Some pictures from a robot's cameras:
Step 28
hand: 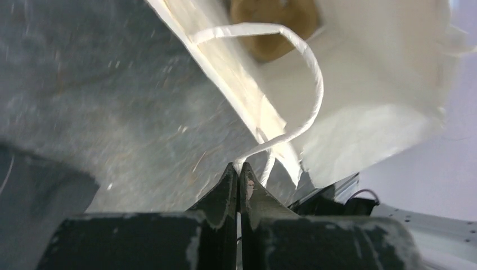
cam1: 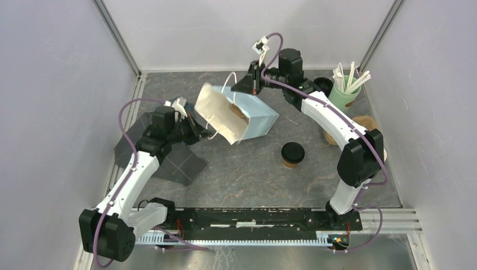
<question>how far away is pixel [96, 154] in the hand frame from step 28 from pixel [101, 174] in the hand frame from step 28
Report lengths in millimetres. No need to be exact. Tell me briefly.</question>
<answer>My estimate is 23mm.</answer>
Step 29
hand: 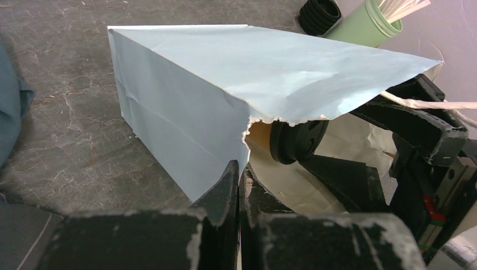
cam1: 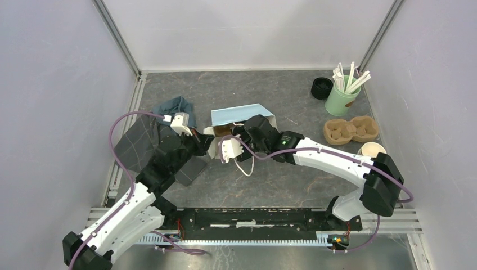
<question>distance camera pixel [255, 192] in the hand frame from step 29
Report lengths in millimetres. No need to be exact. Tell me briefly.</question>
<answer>Approximately 95mm.</answer>
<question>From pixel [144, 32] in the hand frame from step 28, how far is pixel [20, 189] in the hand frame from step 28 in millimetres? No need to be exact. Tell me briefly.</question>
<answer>My estimate is 189mm.</answer>
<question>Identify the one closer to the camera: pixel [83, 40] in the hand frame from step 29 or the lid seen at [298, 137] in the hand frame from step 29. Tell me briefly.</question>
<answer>Looks like the lid seen at [298, 137] in the hand frame from step 29.</answer>
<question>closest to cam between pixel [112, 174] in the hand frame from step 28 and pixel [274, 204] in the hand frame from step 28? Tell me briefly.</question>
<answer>Pixel [274, 204] in the hand frame from step 28 is nearer the lens.</answer>
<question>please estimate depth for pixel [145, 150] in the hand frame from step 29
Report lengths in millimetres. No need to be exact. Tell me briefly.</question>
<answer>Depth: 317mm.</answer>
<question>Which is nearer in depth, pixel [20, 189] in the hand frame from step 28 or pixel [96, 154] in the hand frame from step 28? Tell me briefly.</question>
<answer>Pixel [20, 189] in the hand frame from step 28 is in front.</answer>
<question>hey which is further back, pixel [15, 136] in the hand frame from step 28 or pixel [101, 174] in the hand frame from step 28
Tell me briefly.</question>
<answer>Pixel [101, 174] in the hand frame from step 28 lies farther out.</answer>
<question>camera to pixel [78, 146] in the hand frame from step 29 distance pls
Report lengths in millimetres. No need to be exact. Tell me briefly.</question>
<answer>Roughly 278mm.</answer>
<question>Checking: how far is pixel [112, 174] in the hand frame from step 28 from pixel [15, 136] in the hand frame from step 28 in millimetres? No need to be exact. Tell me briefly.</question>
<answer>~90mm</answer>
